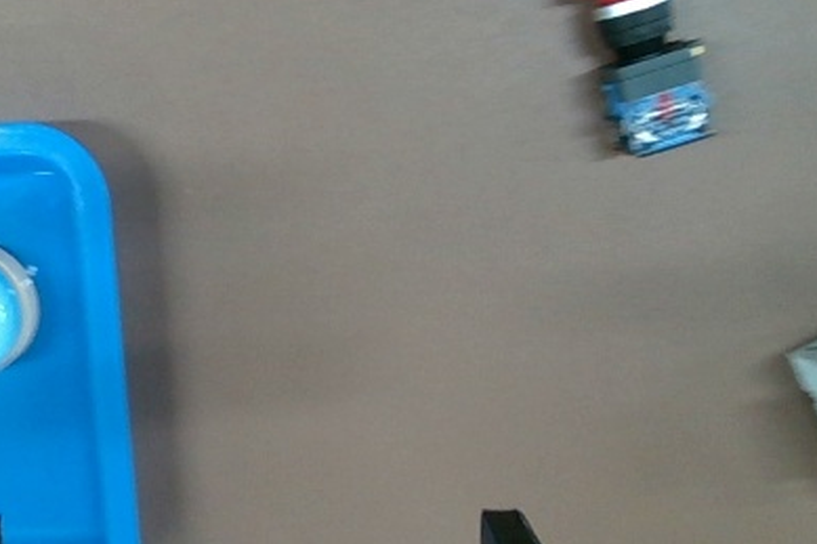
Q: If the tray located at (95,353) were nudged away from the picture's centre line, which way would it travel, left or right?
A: Left.
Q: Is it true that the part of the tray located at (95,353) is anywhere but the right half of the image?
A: Yes.
